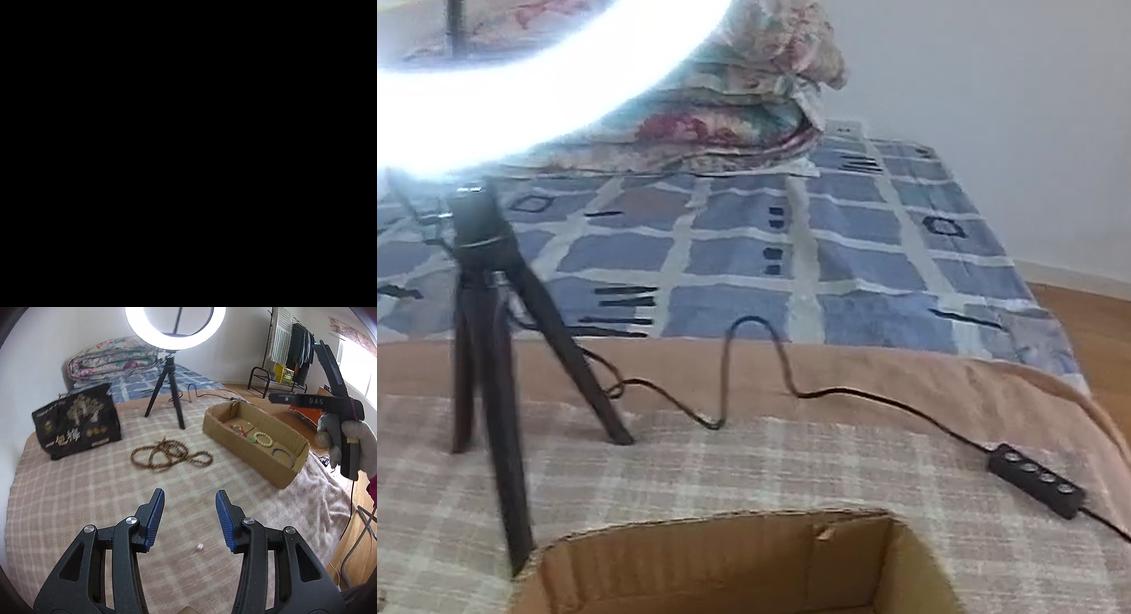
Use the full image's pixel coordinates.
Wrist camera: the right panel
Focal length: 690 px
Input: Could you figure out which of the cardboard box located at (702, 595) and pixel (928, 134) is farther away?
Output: pixel (928, 134)
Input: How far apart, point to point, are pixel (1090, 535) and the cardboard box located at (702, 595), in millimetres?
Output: 240 mm
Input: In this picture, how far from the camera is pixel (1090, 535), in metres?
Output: 0.360 m
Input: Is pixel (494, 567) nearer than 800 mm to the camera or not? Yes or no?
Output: yes
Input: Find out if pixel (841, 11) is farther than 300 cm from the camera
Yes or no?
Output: no
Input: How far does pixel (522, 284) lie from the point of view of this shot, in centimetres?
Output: 33.7 cm
